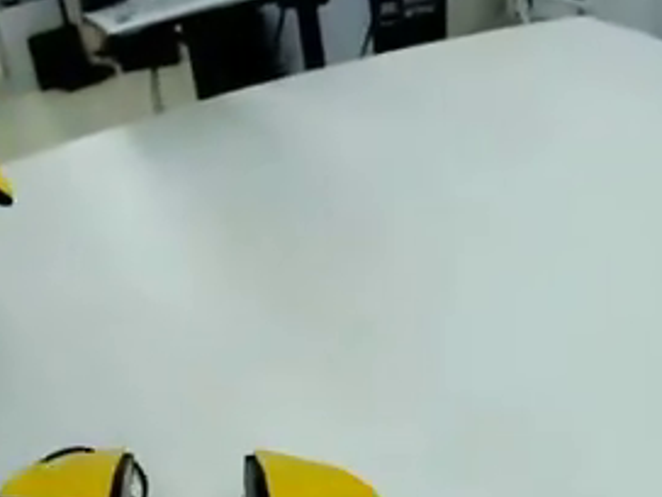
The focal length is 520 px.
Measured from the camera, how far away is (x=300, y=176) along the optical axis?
14.98 inches

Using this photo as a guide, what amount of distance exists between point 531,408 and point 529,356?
0.098 feet

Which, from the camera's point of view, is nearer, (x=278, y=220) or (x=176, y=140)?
(x=278, y=220)

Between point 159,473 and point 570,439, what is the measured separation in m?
0.173

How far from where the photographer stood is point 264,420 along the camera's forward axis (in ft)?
0.698

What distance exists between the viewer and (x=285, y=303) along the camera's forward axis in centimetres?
27.2

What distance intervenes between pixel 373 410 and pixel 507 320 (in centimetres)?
8.6

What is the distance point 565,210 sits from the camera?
0.325m

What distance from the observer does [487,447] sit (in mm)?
197

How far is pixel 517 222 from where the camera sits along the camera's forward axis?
0.318 meters

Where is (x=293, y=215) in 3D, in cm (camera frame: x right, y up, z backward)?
(-2.5, 2.2, -33.9)

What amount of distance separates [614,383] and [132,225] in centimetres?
31.2

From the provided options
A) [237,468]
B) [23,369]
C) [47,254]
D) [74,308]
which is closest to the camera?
[237,468]

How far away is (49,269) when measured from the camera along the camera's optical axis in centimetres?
29.8

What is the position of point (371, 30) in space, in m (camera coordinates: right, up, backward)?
(0.174, 0.767, -1.736)

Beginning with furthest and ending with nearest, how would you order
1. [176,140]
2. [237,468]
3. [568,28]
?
[568,28]
[176,140]
[237,468]

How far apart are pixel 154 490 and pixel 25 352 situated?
0.118m

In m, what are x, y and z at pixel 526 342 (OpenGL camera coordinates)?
(0.099, -0.047, -0.241)

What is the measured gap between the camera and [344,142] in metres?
0.422

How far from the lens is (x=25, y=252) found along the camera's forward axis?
0.314 metres

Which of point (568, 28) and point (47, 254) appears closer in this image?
point (47, 254)

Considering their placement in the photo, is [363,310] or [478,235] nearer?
[363,310]

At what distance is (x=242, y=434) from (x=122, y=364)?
7.6 centimetres
